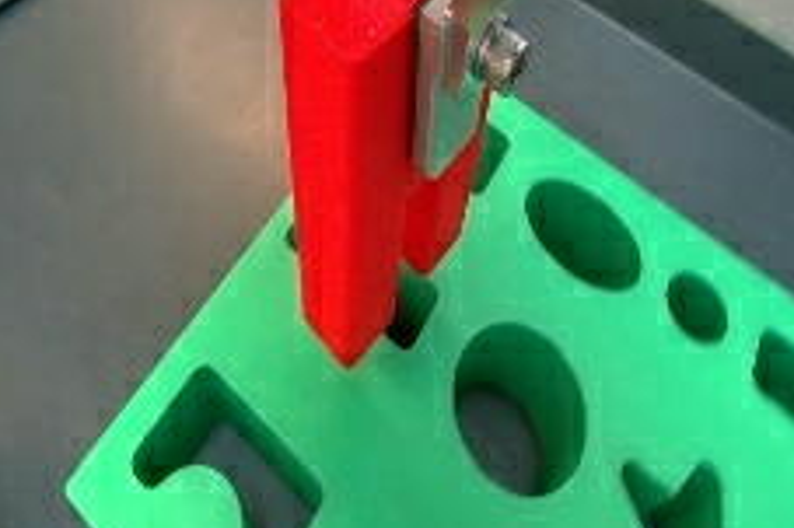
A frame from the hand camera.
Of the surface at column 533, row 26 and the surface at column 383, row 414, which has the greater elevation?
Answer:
The surface at column 383, row 414.
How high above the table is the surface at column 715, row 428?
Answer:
50 mm.
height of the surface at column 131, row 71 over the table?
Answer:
0 mm.
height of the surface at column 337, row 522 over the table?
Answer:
50 mm.
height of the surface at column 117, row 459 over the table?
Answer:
50 mm.
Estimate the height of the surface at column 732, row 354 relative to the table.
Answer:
50 mm.
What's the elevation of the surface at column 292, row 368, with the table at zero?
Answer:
50 mm.
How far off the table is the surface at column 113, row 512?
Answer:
50 mm.
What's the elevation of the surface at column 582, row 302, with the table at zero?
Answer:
50 mm.
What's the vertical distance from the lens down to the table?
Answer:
253 mm.
